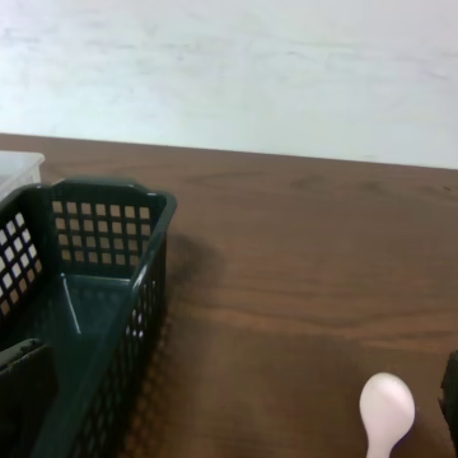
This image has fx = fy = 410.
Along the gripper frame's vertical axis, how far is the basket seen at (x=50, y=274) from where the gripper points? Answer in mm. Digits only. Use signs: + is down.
+110

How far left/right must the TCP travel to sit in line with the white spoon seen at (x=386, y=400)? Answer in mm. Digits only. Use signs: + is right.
+83

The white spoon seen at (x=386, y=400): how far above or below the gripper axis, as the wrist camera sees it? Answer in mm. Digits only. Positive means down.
+123

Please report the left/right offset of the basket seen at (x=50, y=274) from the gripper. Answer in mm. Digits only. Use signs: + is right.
-168

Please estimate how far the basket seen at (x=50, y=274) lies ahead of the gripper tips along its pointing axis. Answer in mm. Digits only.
229

